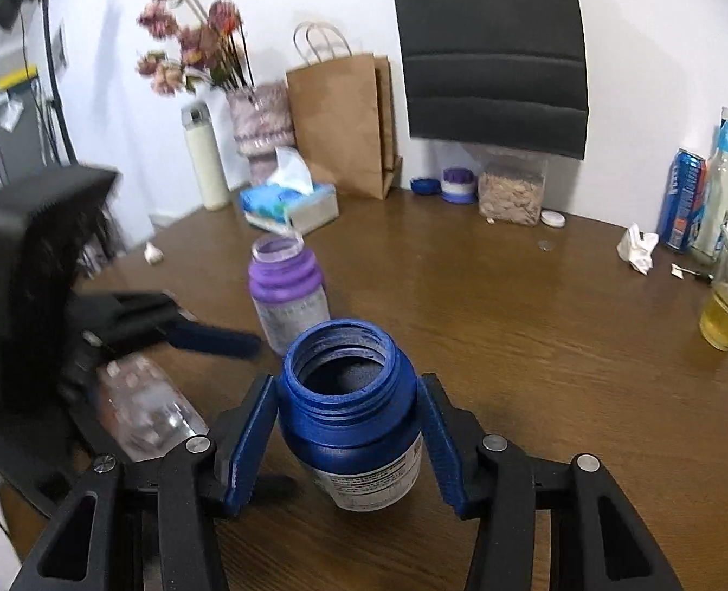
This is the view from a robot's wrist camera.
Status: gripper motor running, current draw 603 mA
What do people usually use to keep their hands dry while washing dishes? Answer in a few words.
Rubber gloves

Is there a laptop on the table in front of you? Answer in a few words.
No, there's no laptop.

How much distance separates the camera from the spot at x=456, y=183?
about 52.0 cm

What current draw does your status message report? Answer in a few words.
603 mA

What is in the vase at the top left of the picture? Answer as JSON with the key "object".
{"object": "flowers"}

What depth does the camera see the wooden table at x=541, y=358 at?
about 25.5 cm

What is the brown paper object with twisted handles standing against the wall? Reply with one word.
Bag

